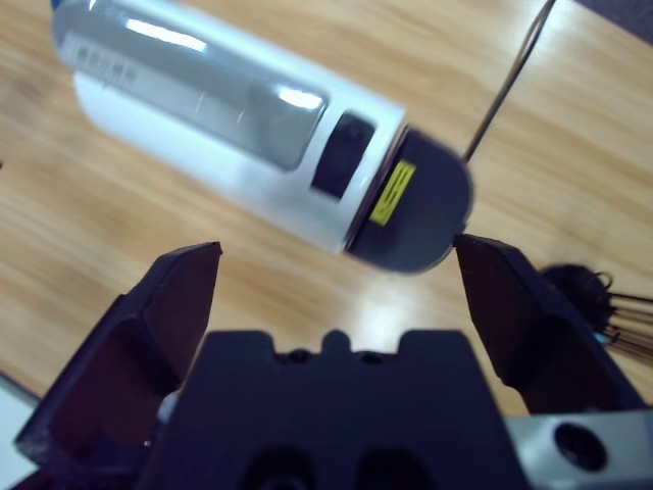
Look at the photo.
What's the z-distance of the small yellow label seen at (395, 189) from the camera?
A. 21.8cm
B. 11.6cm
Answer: A.
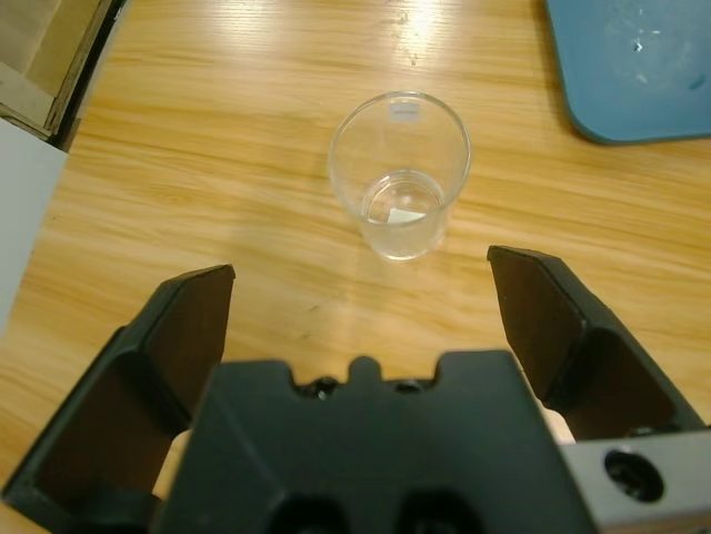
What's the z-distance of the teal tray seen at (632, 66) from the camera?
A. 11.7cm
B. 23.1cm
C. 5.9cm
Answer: B.
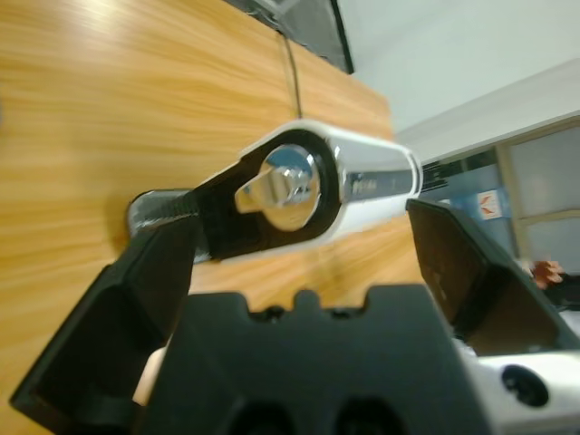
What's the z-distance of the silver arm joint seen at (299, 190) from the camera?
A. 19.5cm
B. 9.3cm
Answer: A.
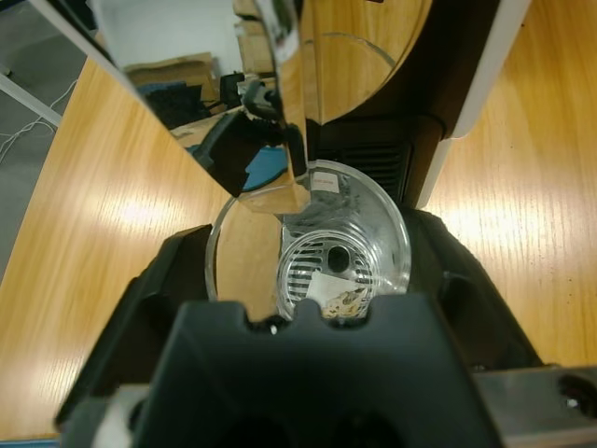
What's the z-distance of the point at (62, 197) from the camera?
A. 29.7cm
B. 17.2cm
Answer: A.
